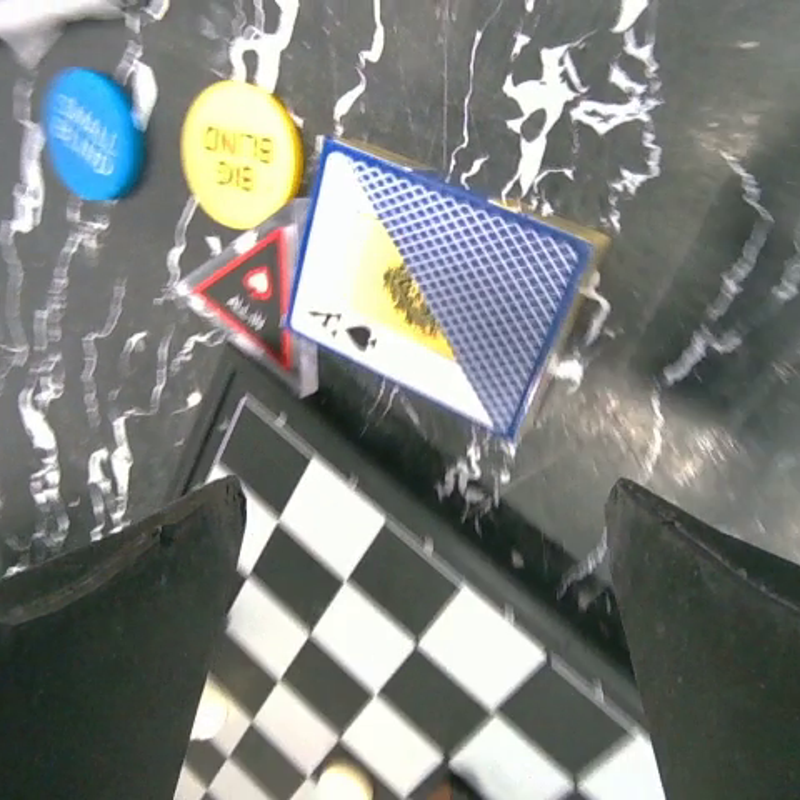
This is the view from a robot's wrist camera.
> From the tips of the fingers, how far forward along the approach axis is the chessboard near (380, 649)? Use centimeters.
approx. 1.0cm
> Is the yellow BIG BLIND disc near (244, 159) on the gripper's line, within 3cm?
nope
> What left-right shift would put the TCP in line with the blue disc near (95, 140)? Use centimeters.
13.3cm to the left
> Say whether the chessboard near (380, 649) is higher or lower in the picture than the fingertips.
lower
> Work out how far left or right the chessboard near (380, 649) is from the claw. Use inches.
0.6in to the left
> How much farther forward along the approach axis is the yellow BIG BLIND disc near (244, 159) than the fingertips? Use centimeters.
approx. 13.7cm
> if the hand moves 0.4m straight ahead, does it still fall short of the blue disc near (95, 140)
nope
